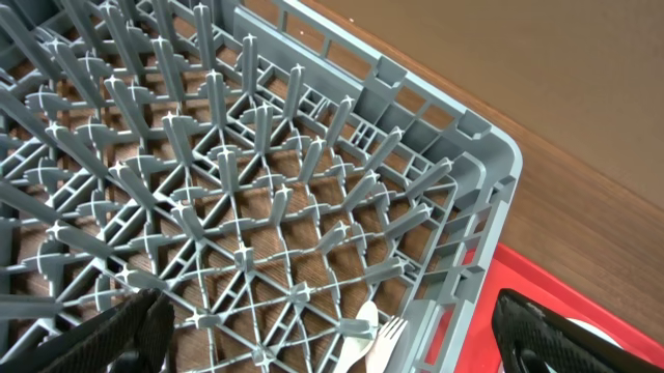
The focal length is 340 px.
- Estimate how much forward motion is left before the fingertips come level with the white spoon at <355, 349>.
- 13.3 cm.
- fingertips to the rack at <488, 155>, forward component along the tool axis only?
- 25.0 cm.
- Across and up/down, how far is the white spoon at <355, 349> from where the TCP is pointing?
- 2.2 cm right, 18.4 cm down.
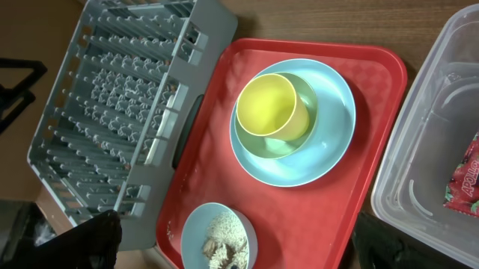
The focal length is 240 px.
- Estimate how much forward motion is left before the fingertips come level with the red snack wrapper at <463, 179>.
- 12.0 cm.
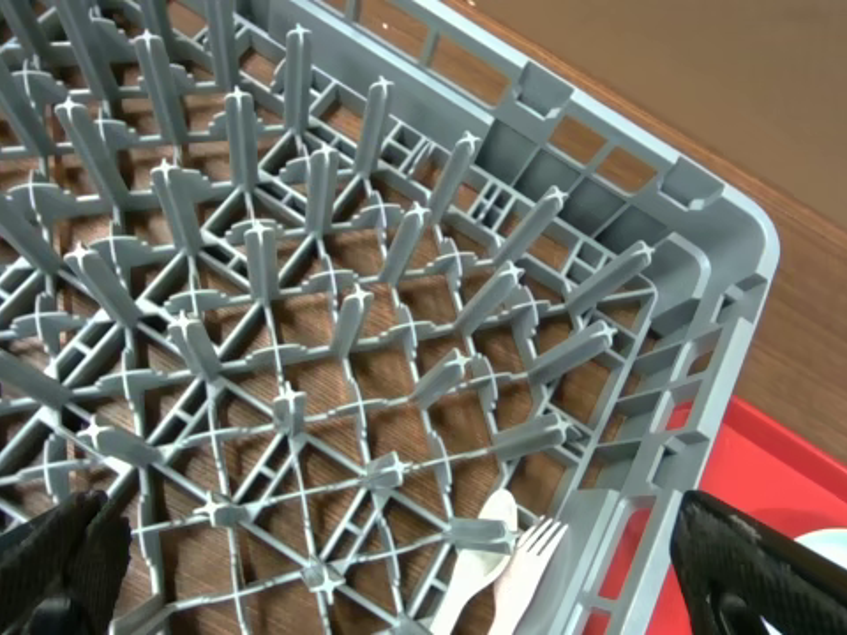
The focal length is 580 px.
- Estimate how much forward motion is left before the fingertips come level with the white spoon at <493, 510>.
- 15.7 cm.
